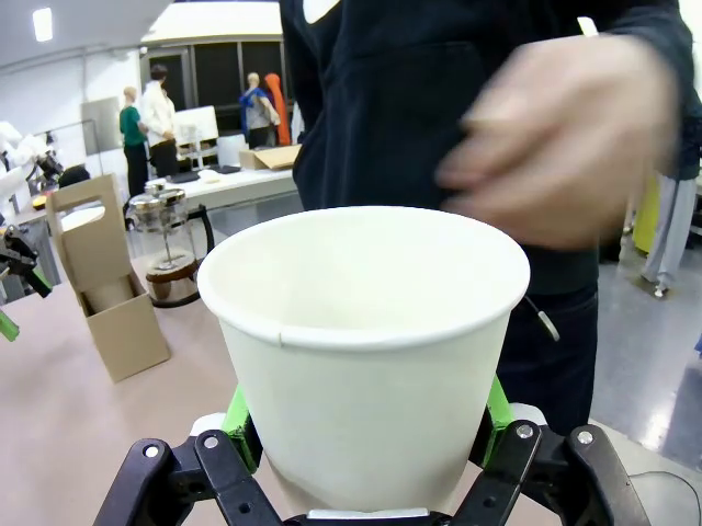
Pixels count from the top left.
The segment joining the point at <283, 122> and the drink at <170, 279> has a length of 18 feet.
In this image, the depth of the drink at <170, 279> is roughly 2 feet.
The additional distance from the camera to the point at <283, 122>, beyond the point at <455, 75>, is 17 feet.
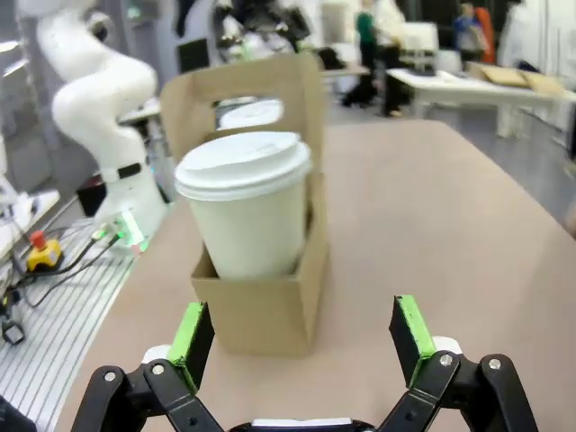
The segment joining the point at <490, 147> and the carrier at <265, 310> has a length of 12 feet.
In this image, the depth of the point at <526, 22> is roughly 7 feet.
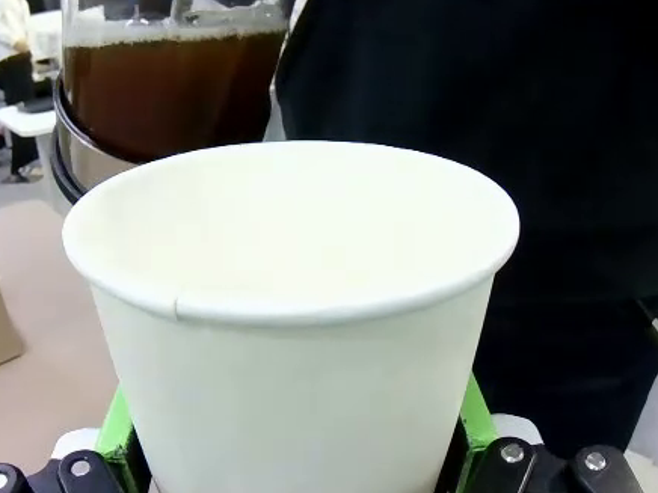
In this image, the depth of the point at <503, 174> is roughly 1 foot.
